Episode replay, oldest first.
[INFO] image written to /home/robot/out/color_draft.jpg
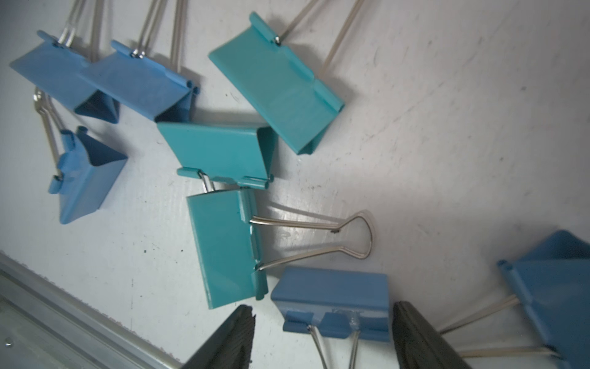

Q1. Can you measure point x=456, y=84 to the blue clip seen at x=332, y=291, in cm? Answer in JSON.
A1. {"estimate_cm": 8.5}

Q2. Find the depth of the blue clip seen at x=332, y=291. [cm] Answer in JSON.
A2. {"estimate_cm": 8.4}

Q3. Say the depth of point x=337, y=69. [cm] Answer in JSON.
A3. {"estimate_cm": 8.0}

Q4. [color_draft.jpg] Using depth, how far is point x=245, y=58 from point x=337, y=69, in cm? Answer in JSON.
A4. {"estimate_cm": 3.5}

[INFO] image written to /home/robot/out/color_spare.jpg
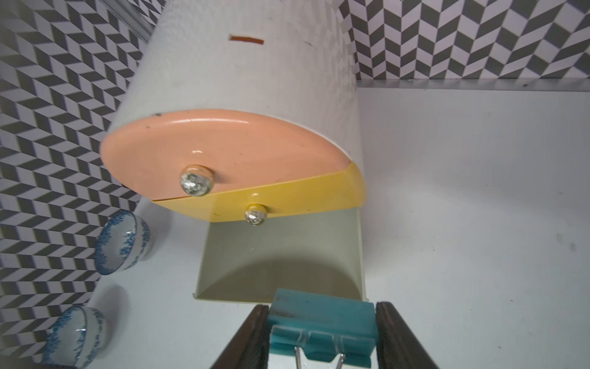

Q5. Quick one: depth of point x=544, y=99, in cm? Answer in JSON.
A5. {"estimate_cm": 29.0}

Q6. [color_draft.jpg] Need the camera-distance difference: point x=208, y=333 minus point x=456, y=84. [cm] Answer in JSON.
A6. {"estimate_cm": 5.0}

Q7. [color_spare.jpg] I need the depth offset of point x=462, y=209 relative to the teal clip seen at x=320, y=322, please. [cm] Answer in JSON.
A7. {"estimate_cm": 18.7}

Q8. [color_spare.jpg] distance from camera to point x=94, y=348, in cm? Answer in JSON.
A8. {"estimate_cm": 36.3}

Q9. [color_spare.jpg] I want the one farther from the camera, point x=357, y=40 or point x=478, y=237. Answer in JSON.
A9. {"estimate": "point x=357, y=40"}

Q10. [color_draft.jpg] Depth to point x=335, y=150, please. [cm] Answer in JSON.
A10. {"estimate_cm": 8.5}

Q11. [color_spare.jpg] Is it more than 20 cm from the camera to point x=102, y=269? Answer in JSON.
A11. {"estimate": true}

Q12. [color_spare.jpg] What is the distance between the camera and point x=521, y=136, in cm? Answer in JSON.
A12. {"estimate_cm": 28.0}

